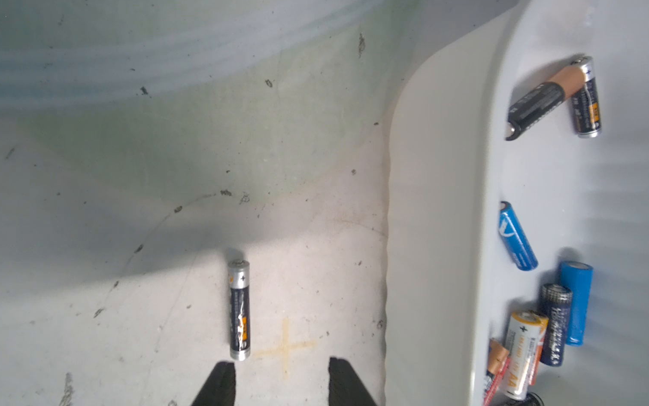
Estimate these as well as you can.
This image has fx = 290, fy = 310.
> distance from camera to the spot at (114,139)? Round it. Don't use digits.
Ten centimetres
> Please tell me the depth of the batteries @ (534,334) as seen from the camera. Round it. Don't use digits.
Nineteen centimetres
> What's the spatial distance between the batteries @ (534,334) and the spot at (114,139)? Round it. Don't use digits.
Twenty-four centimetres
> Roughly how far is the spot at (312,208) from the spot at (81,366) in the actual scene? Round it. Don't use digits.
Twelve centimetres
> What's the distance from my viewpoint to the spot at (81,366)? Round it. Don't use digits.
Eleven centimetres
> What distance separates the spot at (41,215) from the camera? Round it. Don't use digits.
Ten centimetres
